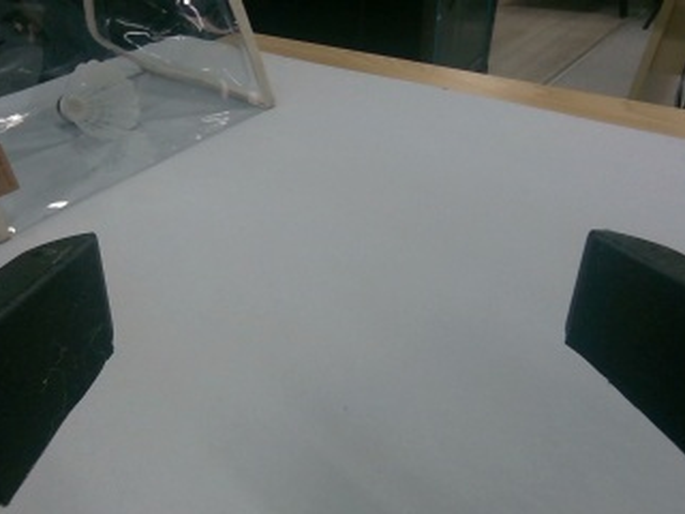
Comparing the shuttlecock at (101, 99) with point (388, 455), the object at greater depth is the shuttlecock at (101, 99).
Point (345, 33) lies at a distance from the shuttlecock at (101, 99) of about 124.2 cm.
Point (161, 320) lies at roughly 23.1 cm from the camera.
The camera sees the bag at (67, 97) at a depth of 42.7 cm.
Compared with point (516, 180), point (345, 33) is farther from the lens by 120.2 cm.
Measured from the camera, the closer of point (493, 195) and point (660, 313) is point (660, 313).
The depth at point (204, 123) is 39.5 cm.
